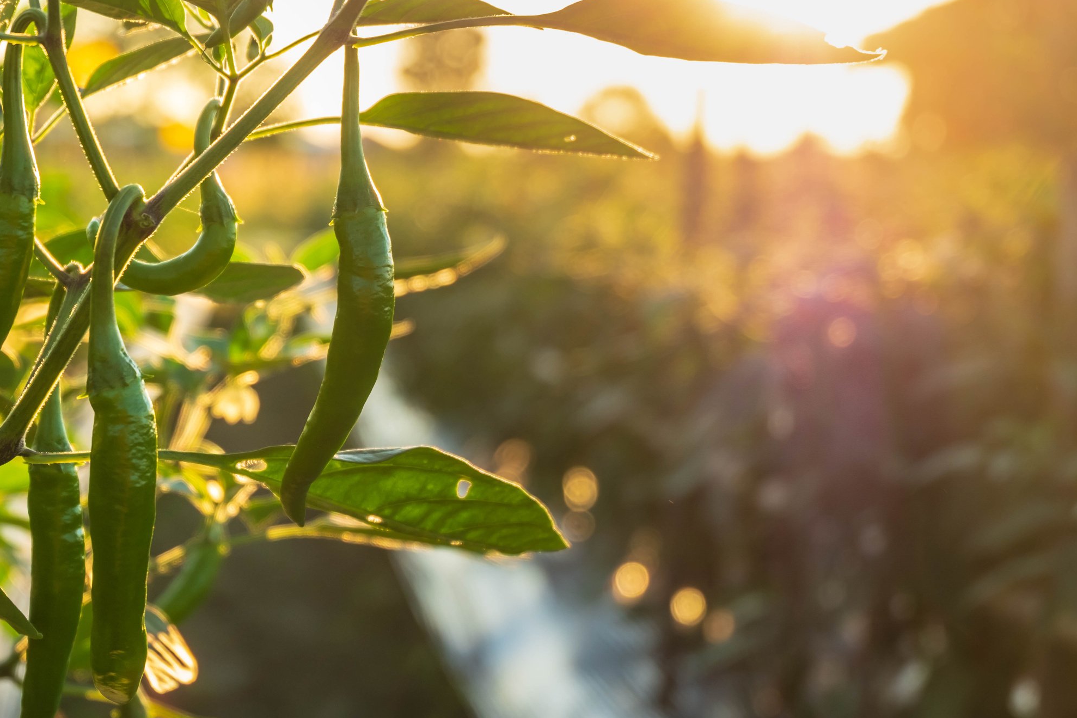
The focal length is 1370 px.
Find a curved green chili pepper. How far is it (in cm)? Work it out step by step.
Position in the image: (118, 478)
Edge pixels: (122, 188), (122, 701)
Apparent size = 701 - 188 = 513 px
True size: about 10.7 cm
Depth = focal length * true size / apparent size = 1370 * 10.7 / 513 = 28.6 cm
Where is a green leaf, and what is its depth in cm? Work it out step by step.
Position in the image: (411, 497)
Edge pixels: (168, 454), (564, 540)
Apparent size = sqrt((564 - 168)^2 + (540 - 454)^2) = 405 px
True size: about 10.4 cm
Depth = focal length * true size / apparent size = 1370 * 10.4 / 405 = 35.2 cm
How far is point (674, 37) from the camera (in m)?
0.298
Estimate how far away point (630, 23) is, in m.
0.302
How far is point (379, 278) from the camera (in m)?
0.294
